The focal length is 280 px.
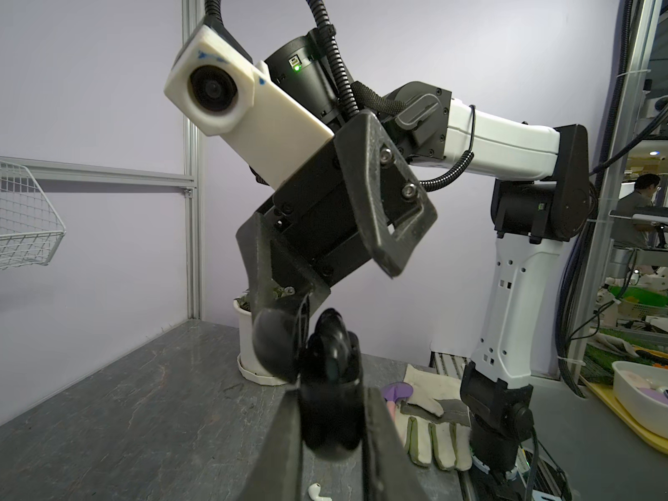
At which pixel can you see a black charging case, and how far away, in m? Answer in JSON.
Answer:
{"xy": [329, 412], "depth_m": 0.077}

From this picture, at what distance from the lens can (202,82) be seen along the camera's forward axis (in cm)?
13.0

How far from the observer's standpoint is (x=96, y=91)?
1.772ft

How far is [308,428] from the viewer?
78mm

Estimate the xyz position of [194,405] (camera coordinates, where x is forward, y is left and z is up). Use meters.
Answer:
(0.508, 0.256, -0.265)

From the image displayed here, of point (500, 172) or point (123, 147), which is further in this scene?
point (123, 147)

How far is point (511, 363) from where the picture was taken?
0.39 meters

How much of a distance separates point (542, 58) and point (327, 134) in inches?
28.65

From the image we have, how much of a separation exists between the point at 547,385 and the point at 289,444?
815mm

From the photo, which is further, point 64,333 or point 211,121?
point 64,333

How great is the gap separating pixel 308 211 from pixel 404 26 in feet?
2.34

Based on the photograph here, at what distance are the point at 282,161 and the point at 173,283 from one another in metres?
0.79

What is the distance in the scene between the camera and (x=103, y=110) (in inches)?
21.95

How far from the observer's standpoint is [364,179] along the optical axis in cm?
11.0

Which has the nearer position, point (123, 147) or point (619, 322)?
point (123, 147)

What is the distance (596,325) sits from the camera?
64.7cm

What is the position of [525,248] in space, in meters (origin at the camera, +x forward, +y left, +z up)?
(0.372, -0.247, 0.003)

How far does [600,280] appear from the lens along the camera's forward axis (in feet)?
2.08
